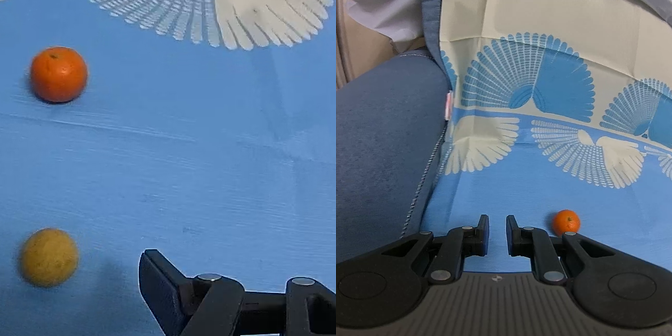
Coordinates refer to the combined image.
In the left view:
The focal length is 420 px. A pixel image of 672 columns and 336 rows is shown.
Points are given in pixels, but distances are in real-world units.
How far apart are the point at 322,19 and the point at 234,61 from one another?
5.24 inches

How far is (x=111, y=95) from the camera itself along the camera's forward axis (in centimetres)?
28.6

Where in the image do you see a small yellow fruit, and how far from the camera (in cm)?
(49, 257), 18.2 cm

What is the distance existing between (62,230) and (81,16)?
0.710ft

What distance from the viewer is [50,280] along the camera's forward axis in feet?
0.602

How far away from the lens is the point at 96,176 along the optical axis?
0.239m

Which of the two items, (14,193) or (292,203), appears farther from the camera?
(292,203)

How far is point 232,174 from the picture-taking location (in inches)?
9.97

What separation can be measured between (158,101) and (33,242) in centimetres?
14.0

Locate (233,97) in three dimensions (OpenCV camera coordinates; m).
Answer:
(0.048, -0.049, 0.299)

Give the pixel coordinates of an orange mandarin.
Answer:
[58,75]

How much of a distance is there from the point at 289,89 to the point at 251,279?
0.529ft

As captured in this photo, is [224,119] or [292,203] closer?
[292,203]

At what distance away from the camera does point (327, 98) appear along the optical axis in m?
0.313

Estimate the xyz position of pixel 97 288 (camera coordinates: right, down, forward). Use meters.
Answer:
(-0.032, 0.057, 0.195)

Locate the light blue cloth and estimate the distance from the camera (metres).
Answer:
(258, 174), 0.255 metres

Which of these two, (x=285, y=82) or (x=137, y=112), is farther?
(x=285, y=82)

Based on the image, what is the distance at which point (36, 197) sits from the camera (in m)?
0.223

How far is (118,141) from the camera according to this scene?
258 mm

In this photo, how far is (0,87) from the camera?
278 millimetres
